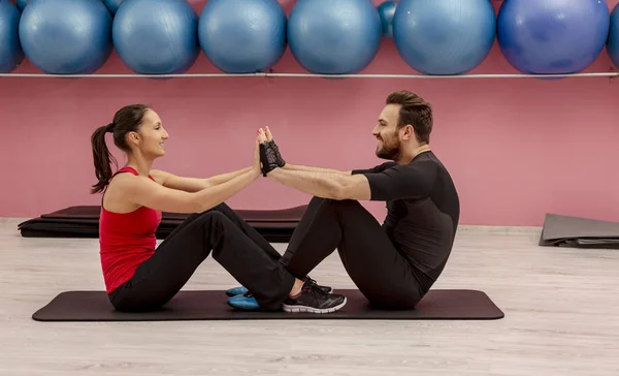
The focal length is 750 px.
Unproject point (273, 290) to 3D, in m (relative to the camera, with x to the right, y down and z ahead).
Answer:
(-0.13, 0.37, 2.73)

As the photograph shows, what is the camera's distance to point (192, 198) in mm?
2643

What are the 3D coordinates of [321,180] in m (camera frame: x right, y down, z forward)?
(0.04, -0.03, 2.59)

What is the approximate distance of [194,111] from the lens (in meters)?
4.76

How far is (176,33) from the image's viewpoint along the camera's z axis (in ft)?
13.4

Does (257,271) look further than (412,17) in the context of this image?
No

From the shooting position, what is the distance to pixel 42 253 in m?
3.92

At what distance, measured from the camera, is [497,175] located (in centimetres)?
464

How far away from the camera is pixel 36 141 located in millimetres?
4844

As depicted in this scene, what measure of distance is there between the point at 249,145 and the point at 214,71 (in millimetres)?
512

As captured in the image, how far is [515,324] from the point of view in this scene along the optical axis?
2695mm

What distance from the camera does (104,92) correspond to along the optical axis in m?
4.77

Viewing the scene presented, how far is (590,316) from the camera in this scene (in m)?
2.82

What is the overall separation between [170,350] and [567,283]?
1.85m

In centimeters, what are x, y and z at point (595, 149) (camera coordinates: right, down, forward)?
(174, -24, 457)

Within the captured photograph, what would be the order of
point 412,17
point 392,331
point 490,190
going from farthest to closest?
point 490,190, point 412,17, point 392,331

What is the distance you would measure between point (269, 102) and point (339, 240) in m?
2.22

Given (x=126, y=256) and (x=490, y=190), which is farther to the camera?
(x=490, y=190)

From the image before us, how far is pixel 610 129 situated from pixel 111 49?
9.90ft

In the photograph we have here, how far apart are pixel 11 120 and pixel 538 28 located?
3.26 metres

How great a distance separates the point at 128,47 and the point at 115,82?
0.73 m

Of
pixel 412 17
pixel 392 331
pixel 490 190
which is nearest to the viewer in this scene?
pixel 392 331
